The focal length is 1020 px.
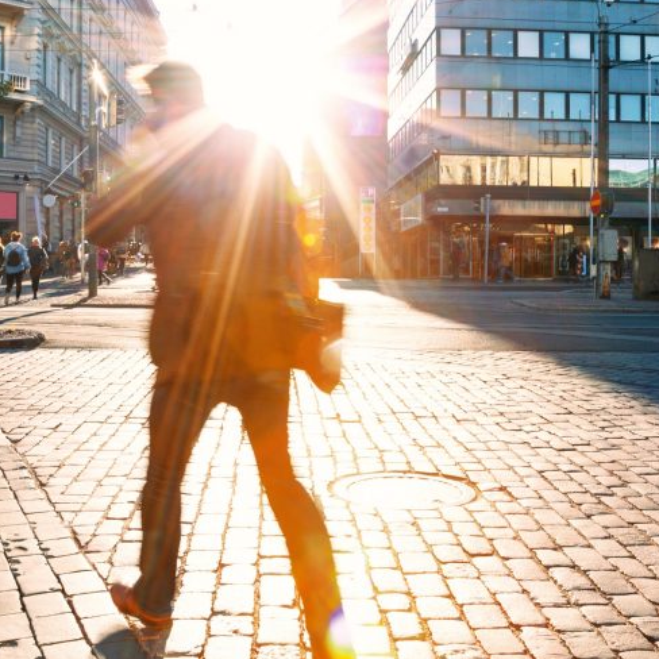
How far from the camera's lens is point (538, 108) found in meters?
44.8

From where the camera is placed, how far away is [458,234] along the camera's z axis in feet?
155

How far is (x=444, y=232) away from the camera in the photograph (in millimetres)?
47993

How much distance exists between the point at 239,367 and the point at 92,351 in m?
9.83

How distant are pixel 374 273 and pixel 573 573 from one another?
51.0 meters

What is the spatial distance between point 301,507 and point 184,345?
2.02 ft

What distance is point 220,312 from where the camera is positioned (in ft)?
10.1

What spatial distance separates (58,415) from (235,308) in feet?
16.2

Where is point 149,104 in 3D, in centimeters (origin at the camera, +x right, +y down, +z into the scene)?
(-60, -74, 335)

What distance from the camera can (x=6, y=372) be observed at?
1031cm

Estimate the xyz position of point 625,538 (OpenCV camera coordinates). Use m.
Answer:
(1.29, 0.91, 4.51)

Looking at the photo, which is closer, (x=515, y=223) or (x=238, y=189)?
(x=238, y=189)

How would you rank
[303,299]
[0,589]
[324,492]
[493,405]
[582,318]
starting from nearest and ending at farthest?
[303,299], [0,589], [324,492], [493,405], [582,318]

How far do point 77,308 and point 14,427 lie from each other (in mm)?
15081

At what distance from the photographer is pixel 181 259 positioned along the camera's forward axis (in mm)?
3157

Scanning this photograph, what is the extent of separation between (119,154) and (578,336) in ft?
42.2

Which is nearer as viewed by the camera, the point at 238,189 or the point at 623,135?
the point at 238,189

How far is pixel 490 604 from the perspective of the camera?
3664 mm

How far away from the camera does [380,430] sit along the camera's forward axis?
23.7 ft

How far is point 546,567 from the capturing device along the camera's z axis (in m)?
4.09

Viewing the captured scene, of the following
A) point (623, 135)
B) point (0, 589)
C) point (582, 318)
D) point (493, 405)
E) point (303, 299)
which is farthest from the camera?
point (623, 135)

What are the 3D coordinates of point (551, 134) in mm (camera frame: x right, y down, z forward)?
(9800, -8614, 45117)
